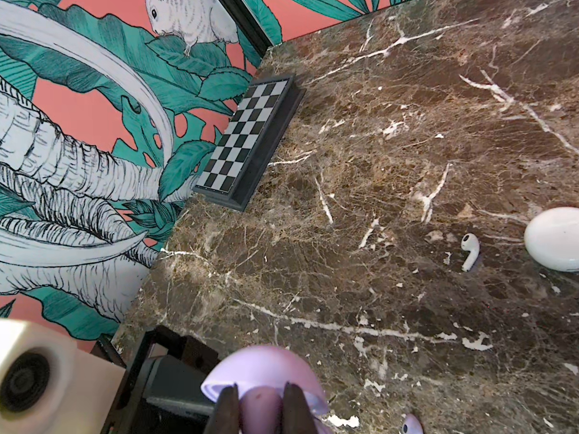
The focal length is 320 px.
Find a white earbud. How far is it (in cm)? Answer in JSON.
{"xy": [469, 240], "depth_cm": 29.8}
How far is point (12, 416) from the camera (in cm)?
10.6
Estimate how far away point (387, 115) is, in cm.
44.7
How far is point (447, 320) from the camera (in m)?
0.293
